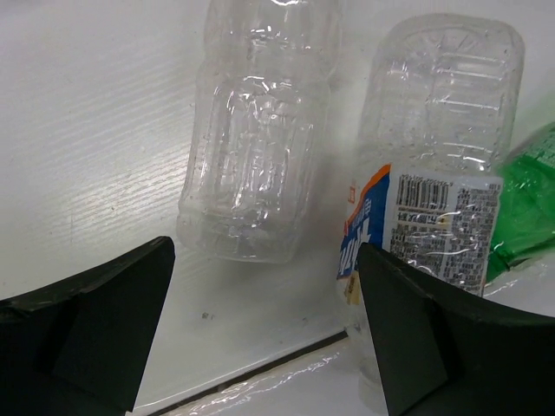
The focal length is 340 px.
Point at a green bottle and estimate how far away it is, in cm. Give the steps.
Pixel: (525, 230)
Edge pixels: (520, 263), (537, 131)
Span in the image = √((537 − 520)² + (263 − 131)²) = 133 px
Actual span ≈ 8.3 cm
Depth = focal length × actual span / span in the image = 340 × 8.3 / 133 = 21.2 cm
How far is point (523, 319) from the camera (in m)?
0.063
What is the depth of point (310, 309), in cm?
21.2
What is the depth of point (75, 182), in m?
0.197
